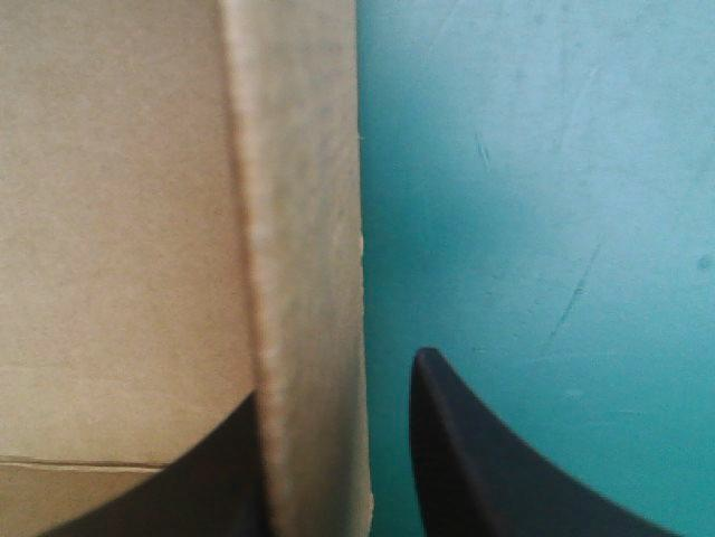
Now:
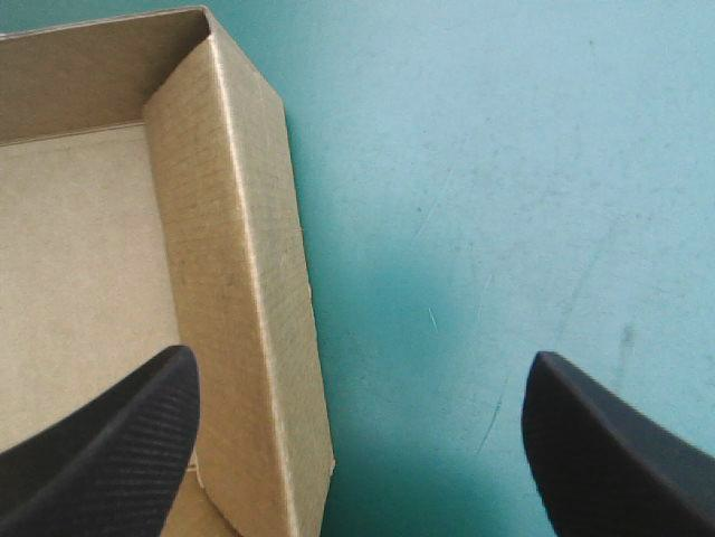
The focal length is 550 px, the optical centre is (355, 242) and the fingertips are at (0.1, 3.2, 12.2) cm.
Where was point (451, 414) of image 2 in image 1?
[504, 302]
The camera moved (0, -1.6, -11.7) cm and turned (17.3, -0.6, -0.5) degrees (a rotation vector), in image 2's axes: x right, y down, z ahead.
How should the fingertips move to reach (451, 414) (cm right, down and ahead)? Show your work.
Same point in image 1: (504, 302)
Lens distortion: small
With the camera's turn undone = (504, 302) rotated by (-17.3, 0.6, 0.5) degrees = (522, 483)
Disparity in x = 522 − 451 = 71 px
Pixels from centre = 522 − 355 = 167 px
Depth = (focal length × move right − pixels from centre × move ahead) ÷ disparity = (550 × 0 − 167 × (-11.7)) ÷ 71 = (0 − (-1953.9)) ÷ 71 = 1953.9 ÷ 71 = 27.5 cm
Right of the camera = (x − centre x) × depth ÷ focal length = (451 − 355) × 27.5 ÷ 550 = 4.8 cm
Down from the camera = (y − centre y) × depth ÷ focal length = (414 − 242) × 27.5 ÷ 550 = 8.6 cm
Offset = (right, down, depth) − fingertips = (4.8, 8.6, 27.5) − (0.1, 3.2, 12.2) = (4.7, 5.4, 15.3) cm
Between the fingers? no
